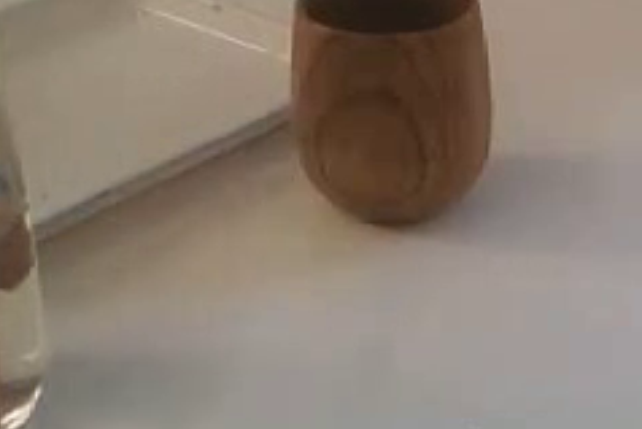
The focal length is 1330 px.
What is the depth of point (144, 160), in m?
0.538
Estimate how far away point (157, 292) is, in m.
0.464
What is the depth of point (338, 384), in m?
0.419
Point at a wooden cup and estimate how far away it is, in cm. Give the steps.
Pixel: (395, 95)
Edge pixels: (293, 103), (490, 92)
Size in pixels = √((490 - 293)² + (103 - 92)²) = 197 px
Physical size ≈ 7.2 cm
Depth = focal length × physical size / size in pixels = 1330 × 7.2 / 197 = 48.6 cm
